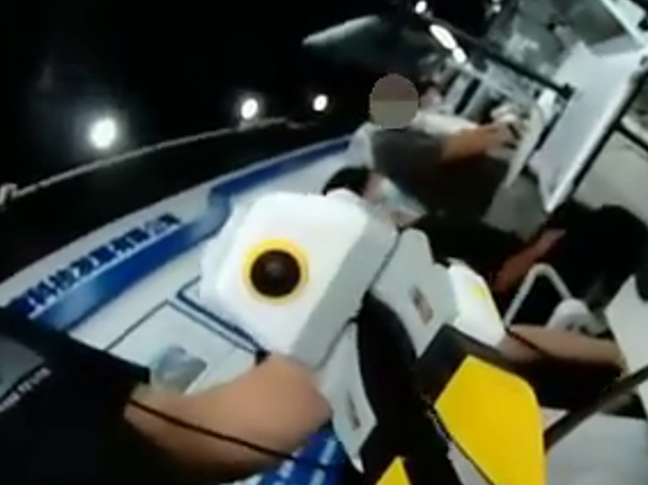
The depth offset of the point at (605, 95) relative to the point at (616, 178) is -103.8 cm.
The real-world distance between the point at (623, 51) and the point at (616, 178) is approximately 124.2 cm.
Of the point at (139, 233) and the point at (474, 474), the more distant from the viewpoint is the point at (139, 233).
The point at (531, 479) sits 11.5 cm from the camera.
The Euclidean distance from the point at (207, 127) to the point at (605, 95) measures 315.6 cm.
